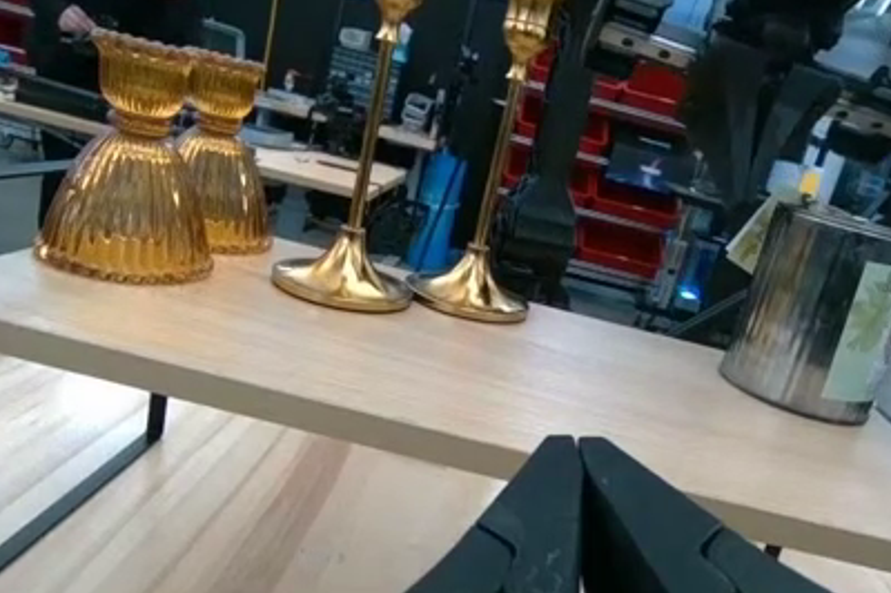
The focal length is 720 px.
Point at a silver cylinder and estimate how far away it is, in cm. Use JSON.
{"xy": [843, 273], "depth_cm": 32.4}
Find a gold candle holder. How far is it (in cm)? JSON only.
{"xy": [459, 290], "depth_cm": 36.7}
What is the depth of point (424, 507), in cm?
46.2
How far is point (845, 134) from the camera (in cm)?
40.5
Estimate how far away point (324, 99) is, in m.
4.523
